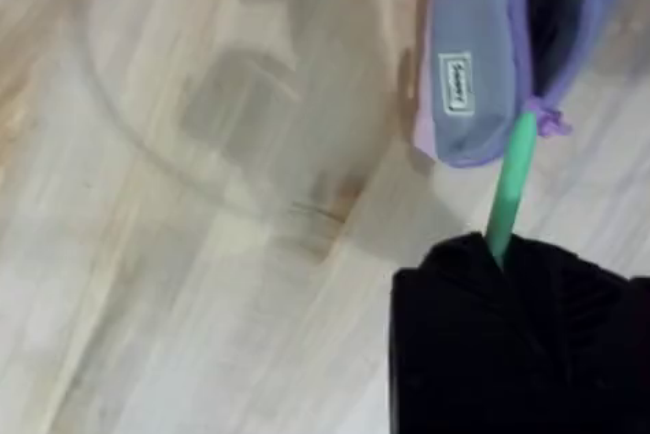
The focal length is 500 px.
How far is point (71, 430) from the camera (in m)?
0.414
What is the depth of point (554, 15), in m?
0.288
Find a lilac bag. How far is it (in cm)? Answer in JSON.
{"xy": [517, 14], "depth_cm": 27.0}
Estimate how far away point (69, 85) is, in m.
0.328
